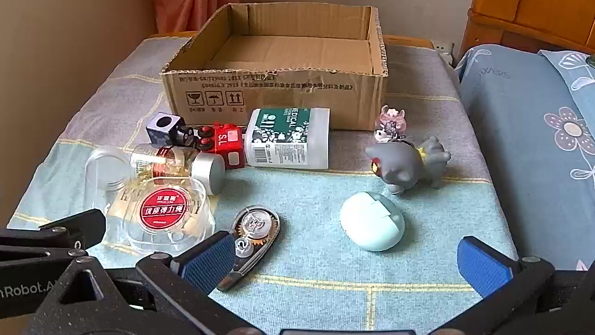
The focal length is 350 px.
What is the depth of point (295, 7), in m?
0.533
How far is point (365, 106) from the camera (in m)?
0.376
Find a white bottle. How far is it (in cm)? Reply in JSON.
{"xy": [290, 140], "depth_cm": 33.0}
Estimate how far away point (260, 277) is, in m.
0.267
